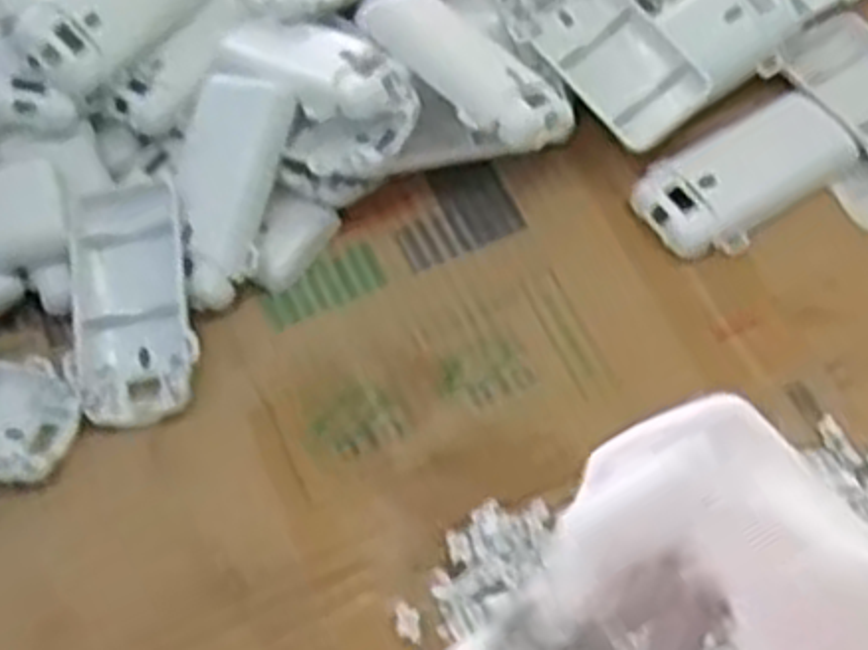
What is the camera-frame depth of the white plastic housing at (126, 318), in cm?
55.7
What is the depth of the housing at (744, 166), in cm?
58.0
